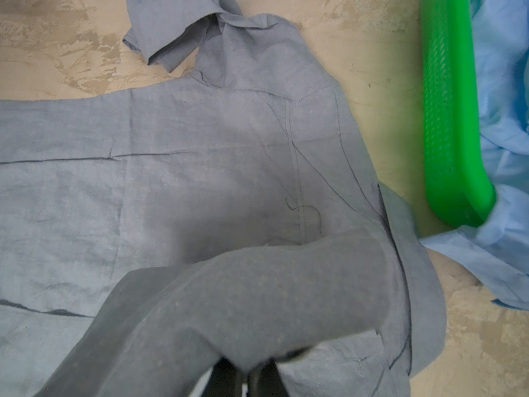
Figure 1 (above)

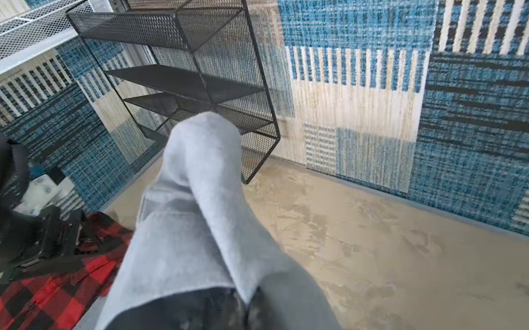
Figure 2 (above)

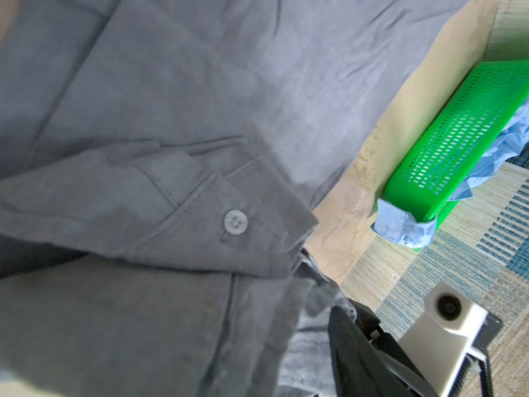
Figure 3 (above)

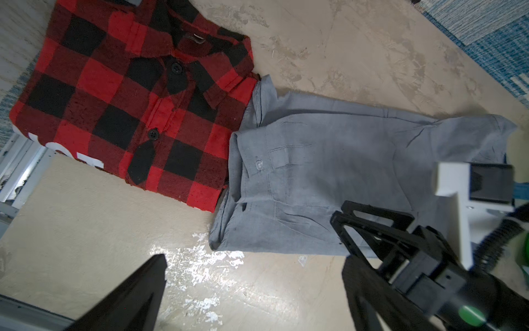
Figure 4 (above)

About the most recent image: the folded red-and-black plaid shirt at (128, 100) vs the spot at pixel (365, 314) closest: the spot at pixel (365, 314)
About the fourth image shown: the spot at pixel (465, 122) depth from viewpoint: 39.6 cm
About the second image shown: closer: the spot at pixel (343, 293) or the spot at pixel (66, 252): the spot at pixel (66, 252)
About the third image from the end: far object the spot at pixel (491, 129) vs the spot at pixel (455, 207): the spot at pixel (455, 207)
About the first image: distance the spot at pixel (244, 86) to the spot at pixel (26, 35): 37.4 cm
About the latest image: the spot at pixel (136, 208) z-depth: 25.2 cm
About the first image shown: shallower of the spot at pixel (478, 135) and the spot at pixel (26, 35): the spot at pixel (478, 135)
